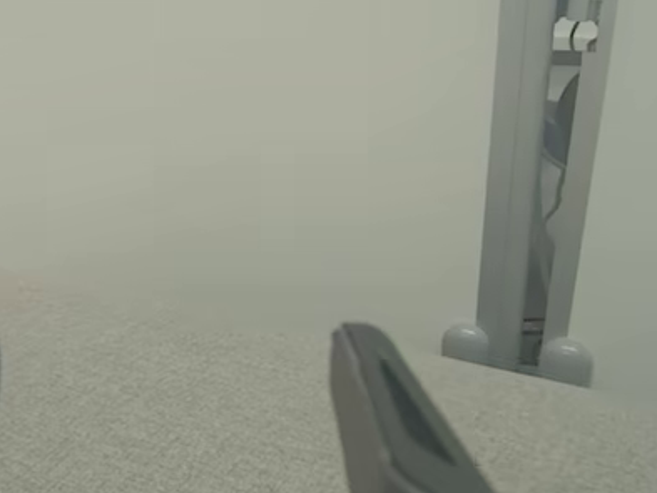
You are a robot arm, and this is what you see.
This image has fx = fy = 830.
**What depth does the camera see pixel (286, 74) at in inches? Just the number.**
28.0

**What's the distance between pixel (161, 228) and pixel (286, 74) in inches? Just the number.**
8.6

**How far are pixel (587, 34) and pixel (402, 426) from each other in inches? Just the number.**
22.9

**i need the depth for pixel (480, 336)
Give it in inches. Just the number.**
28.6

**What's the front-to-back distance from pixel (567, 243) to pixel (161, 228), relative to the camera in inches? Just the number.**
5.8

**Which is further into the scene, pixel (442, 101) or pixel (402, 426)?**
pixel (442, 101)

